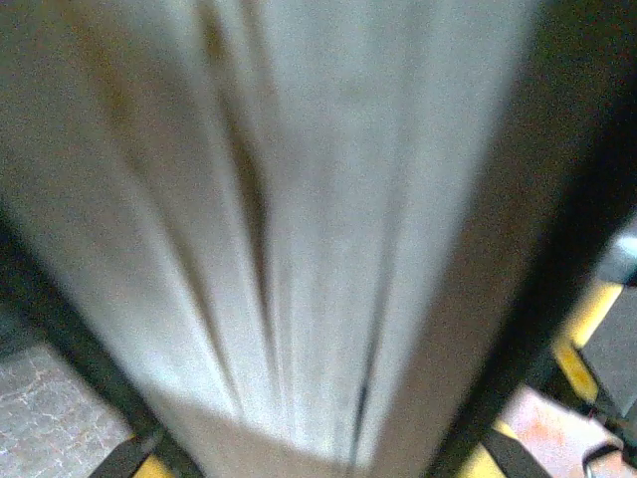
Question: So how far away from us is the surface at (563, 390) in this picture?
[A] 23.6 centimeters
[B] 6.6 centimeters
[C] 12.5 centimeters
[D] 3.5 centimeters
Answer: A

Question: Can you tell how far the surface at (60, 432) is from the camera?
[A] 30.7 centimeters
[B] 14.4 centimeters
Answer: A

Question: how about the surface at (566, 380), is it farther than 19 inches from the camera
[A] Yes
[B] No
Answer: B

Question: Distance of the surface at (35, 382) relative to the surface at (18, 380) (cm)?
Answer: 1.2 centimeters.

